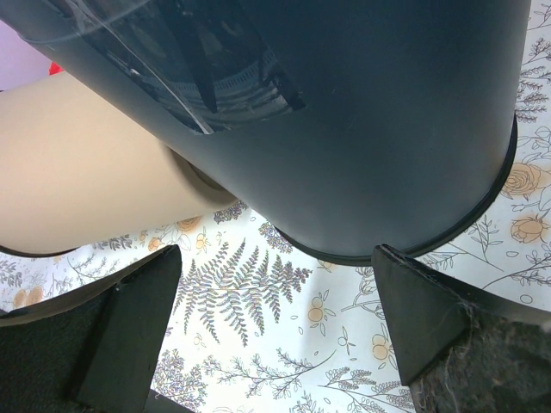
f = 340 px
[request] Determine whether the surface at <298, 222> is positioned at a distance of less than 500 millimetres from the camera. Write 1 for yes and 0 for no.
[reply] 1
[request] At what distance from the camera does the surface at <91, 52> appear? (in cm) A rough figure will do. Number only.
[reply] 10
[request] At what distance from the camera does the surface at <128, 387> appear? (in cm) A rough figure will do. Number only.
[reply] 10
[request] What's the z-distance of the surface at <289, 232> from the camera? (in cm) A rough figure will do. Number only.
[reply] 27
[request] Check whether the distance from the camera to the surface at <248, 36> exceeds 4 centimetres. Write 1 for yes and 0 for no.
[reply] 1
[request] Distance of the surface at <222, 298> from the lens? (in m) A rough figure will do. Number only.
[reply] 0.33
